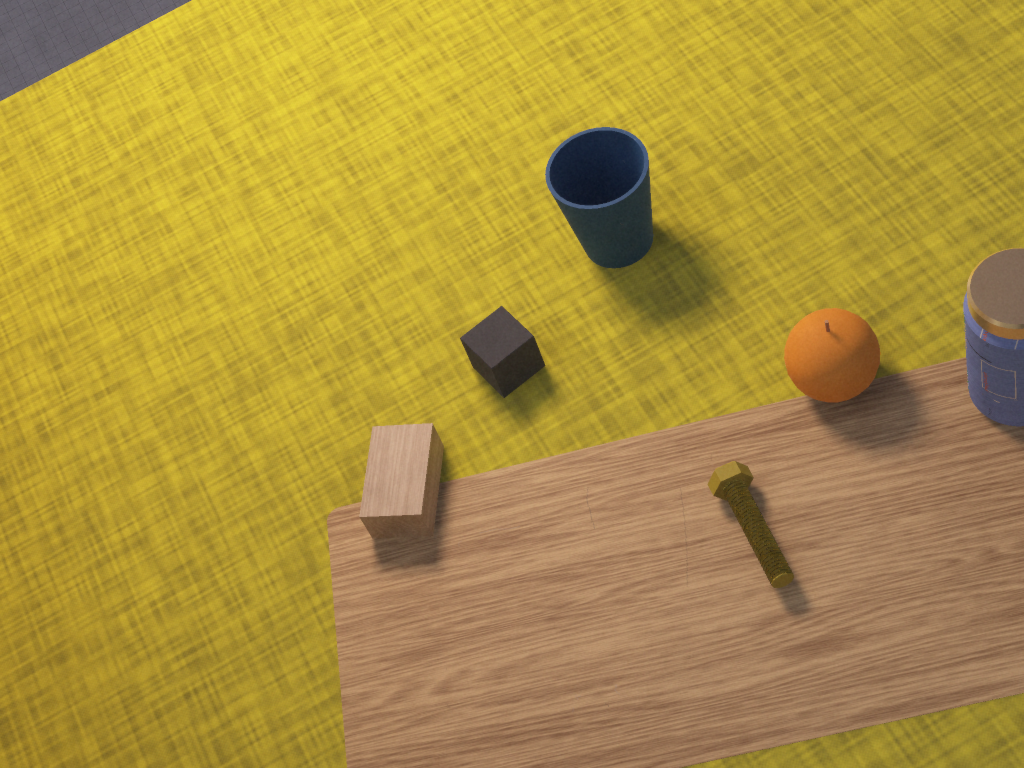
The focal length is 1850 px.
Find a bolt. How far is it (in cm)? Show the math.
Position in the image: (751, 520)
Edge pixels: (722, 466), (787, 584)
Apparent size = sqrt((787 - 722)^2 + (584 - 466)^2) = 135 px
Physical size ≈ 9.0 cm
Distance from the camera = focal length * physical size / apparent size = 1850 * 9.0 / 135 = 123.3 cm
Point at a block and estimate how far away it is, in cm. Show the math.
Position in the image: (503, 351)
Edge pixels: (480, 322), (525, 380)
Apparent size = sqrt((525 - 480)^2 + (380 - 322)^2) = 73 px
Physical size ≈ 5.1 cm
Distance from the camera = focal length * physical size / apparent size = 1850 * 5.1 / 73 = 129.2 cm
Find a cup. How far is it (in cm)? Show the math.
Position in the image: (601, 180)
Edge pixels: (594, 128), (603, 266)
Apparent size = sqrt((603 - 594)^2 + (266 - 128)^2) = 138 px
Physical size ≈ 9.9 cm
Distance from the camera = focal length * physical size / apparent size = 1850 * 9.9 / 138 = 132.7 cm
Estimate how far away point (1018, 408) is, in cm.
116.2
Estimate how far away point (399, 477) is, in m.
1.240
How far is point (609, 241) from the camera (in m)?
1.299
